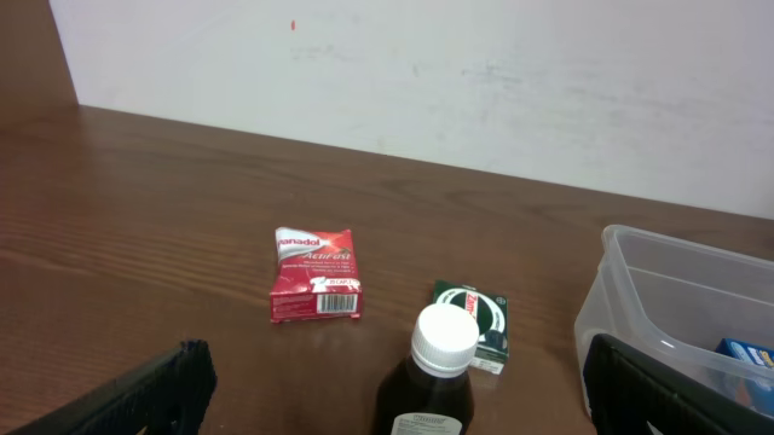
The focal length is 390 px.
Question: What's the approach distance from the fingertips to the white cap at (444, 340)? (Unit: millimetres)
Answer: approximately 62 mm

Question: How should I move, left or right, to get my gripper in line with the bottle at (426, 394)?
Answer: right

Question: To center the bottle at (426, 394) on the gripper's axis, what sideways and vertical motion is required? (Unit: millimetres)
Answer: right 18 mm and down 84 mm

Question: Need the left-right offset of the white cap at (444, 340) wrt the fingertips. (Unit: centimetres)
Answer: right 2.5 cm

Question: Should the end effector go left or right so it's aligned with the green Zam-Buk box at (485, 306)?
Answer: right

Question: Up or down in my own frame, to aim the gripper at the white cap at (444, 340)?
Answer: down

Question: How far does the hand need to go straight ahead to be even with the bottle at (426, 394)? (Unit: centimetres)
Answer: approximately 5.9 cm

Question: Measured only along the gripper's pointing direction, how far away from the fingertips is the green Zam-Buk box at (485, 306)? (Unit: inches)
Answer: approximately 7.2 in

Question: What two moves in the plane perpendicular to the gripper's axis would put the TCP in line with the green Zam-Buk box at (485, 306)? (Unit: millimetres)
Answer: right 77 mm and down 131 mm

